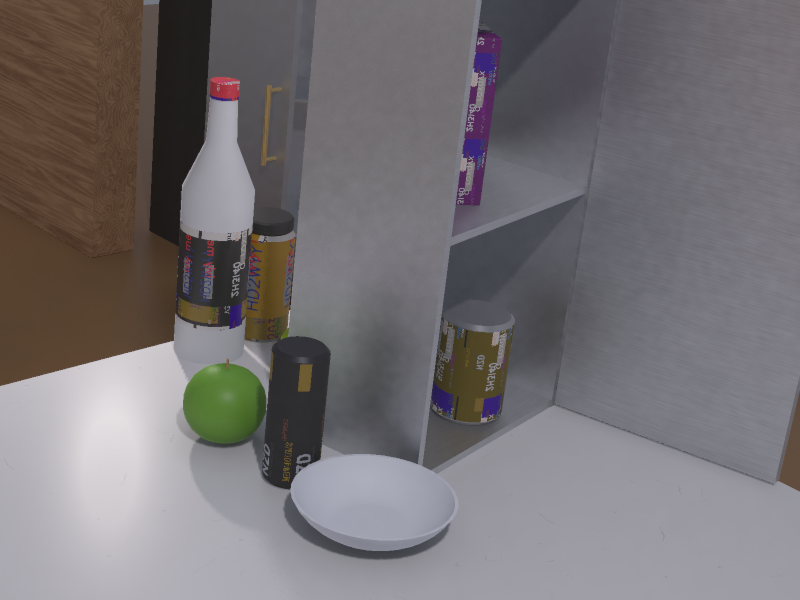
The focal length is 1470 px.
How far does the surface at (259, 27) lie from the point of view of this shot? around 2.91 meters
Distance from the surface at (259, 27) to the can near (472, 362)? around 1.61 meters
Tell me the distance between the camera and the bowl near (374, 501). around 1.34 meters
From the viewpoint of this shot, is the can near (472, 362) under 2 meters away? Answer yes or no. yes
Depth estimate for the surface at (186, 220), please. around 1.52 meters
From where this photo was taken, how far away is the jar near (270, 274)? around 1.60 meters
camera to the bottle near (215, 239) distance pls around 1.52 meters
